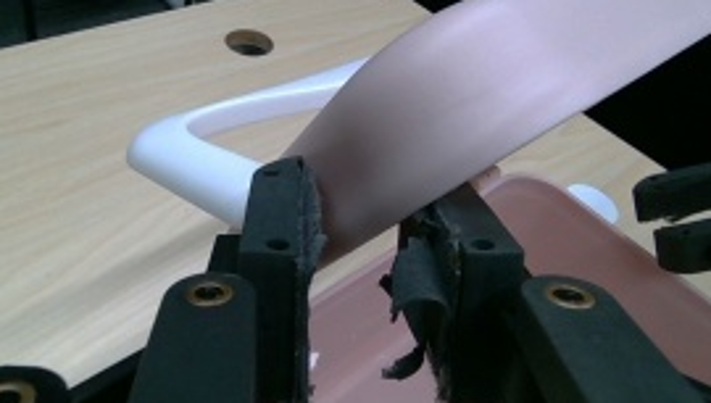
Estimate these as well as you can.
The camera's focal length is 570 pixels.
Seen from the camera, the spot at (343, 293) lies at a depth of 24 cm.
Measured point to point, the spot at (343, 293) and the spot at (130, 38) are 41 cm apart.
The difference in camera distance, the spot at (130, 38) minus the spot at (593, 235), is 22 cm.
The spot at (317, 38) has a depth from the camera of 61 cm.
